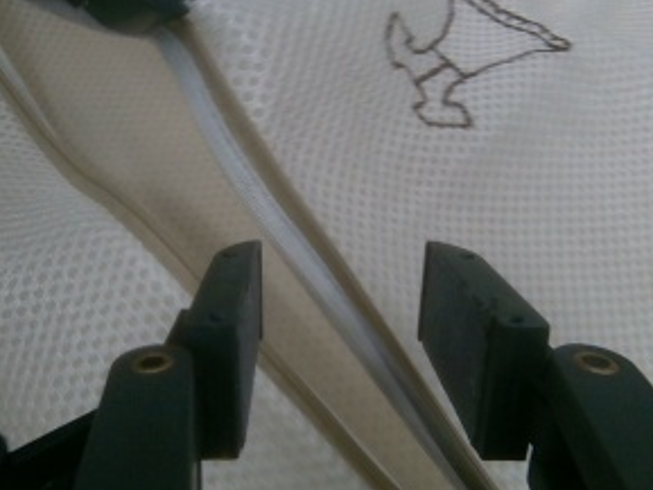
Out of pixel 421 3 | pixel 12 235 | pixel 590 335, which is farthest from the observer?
pixel 421 3

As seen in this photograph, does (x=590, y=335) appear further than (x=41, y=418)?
Yes

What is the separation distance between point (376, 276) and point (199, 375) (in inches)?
3.75

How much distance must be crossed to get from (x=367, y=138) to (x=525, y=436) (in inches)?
5.23

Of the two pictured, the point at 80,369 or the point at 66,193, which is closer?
the point at 80,369

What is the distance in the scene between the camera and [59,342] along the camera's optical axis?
12.1 centimetres

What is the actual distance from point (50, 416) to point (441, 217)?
0.136 metres

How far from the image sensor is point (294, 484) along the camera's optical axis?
4.58 inches

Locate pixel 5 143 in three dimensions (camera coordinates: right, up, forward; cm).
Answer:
(-11.3, 3.6, 16.5)

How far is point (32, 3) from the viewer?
0.617ft

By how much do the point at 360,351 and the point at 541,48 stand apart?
0.556 feet

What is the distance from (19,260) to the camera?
13.4 centimetres

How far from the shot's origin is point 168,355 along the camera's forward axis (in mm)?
67

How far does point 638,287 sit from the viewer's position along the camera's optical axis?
18.3 centimetres

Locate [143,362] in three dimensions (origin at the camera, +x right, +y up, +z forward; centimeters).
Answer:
(-2.6, -1.6, 6.7)

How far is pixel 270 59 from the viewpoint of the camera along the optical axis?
0.628 feet

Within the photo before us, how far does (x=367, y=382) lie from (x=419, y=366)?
16 mm

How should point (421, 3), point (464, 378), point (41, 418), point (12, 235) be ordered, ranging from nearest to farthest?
point (464, 378)
point (41, 418)
point (12, 235)
point (421, 3)

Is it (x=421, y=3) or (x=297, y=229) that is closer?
(x=297, y=229)

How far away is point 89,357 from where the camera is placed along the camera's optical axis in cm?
12.0

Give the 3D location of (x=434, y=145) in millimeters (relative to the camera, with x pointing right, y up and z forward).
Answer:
(41, 38, 190)

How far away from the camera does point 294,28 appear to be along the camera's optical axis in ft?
0.652

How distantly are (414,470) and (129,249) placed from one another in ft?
0.320
